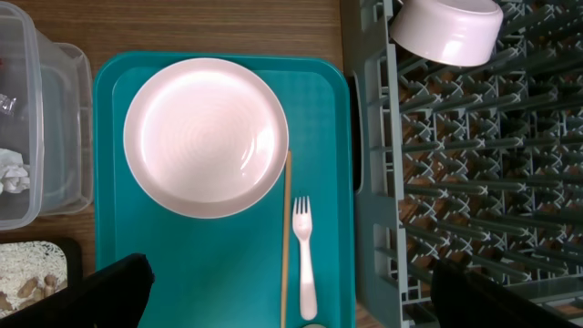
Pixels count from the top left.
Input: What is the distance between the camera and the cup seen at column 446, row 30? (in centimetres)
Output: 31.1 centimetres
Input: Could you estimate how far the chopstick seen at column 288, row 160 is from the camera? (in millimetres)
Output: 376 millimetres
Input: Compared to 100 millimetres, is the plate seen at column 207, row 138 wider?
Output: Yes
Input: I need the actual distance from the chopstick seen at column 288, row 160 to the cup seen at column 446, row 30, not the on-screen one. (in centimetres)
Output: 22.7 centimetres
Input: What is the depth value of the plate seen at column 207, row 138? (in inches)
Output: 14.2 inches
